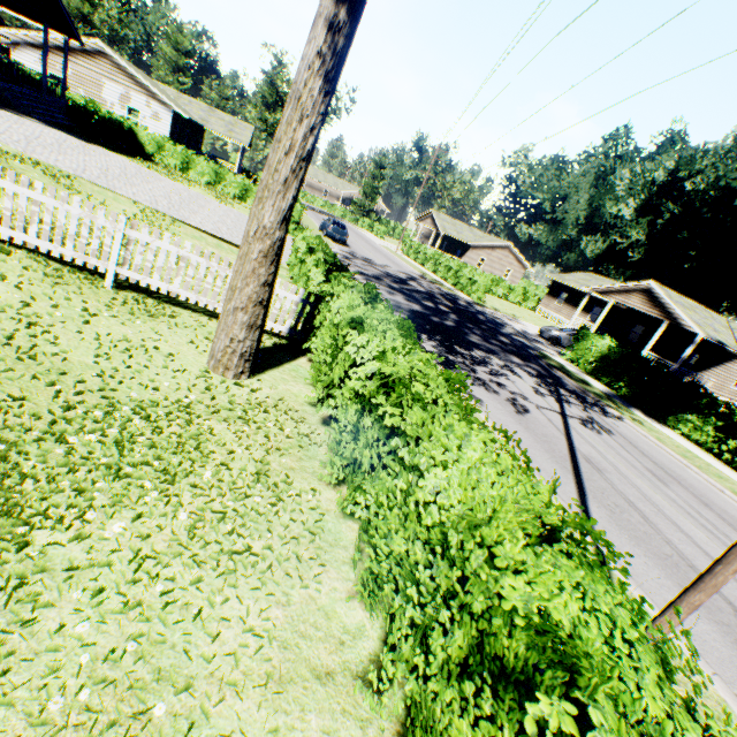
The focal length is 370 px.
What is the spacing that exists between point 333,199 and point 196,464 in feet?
276

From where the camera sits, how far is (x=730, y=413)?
14.9m

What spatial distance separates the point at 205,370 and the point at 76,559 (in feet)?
12.1

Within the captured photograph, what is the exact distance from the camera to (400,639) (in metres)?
3.05

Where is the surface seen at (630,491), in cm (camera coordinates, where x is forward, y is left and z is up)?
(898, -638, -299)

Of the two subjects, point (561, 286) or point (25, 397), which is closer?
point (25, 397)

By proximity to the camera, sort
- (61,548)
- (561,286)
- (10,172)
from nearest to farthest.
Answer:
(61,548), (10,172), (561,286)

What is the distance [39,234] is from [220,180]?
26218mm

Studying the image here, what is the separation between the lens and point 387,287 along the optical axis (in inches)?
843

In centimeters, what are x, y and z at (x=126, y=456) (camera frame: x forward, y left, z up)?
(423, 278, -101)

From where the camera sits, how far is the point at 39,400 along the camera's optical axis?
443cm

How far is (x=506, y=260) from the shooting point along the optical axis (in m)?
53.9

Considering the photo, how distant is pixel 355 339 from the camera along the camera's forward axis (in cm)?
498

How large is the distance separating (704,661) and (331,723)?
539 cm

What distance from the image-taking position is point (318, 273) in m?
9.26

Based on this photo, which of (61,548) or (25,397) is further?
(25,397)

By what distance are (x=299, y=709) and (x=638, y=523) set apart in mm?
7845

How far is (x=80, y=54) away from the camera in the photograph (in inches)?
1056

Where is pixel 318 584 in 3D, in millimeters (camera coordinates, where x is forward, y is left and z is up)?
(3852, 524, -2257)

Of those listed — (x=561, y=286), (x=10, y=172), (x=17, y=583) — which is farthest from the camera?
(x=561, y=286)

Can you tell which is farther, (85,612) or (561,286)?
(561,286)

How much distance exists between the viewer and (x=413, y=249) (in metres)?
45.6

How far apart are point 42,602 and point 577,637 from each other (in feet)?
12.0
